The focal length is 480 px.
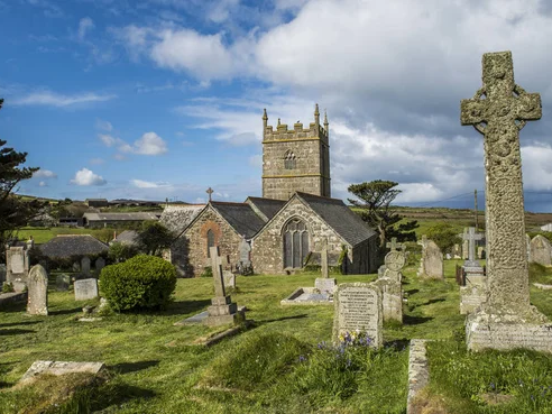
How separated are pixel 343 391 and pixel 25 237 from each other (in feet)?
182

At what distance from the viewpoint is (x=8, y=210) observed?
28424mm

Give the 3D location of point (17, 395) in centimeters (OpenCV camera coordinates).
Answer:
(-350, 255, 642)

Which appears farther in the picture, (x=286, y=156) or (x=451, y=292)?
(x=286, y=156)

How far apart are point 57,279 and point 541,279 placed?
20325 millimetres

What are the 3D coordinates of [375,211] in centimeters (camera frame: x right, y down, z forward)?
(1032, 47, 5074)

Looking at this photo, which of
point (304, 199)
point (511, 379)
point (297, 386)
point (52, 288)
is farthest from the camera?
point (304, 199)

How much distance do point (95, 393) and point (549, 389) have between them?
5.47 m

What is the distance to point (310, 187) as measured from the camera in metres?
44.3

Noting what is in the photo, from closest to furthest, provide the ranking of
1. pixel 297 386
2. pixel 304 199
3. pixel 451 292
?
1. pixel 297 386
2. pixel 451 292
3. pixel 304 199

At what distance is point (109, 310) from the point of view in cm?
1477

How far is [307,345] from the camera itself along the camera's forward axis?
8.63 metres

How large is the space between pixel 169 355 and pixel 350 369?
4155 millimetres

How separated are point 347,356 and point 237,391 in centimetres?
168

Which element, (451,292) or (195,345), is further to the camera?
(451,292)

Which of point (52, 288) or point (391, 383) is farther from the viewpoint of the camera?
point (52, 288)

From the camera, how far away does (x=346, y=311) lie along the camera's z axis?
8713mm

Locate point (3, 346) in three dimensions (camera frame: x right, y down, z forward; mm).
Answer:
(-6419, 3283, 11188)

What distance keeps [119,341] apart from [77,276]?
1563 cm

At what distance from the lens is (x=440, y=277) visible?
64.0 ft

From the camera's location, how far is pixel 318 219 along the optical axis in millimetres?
30063

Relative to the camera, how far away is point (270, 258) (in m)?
30.9

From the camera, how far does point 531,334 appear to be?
6.75 meters
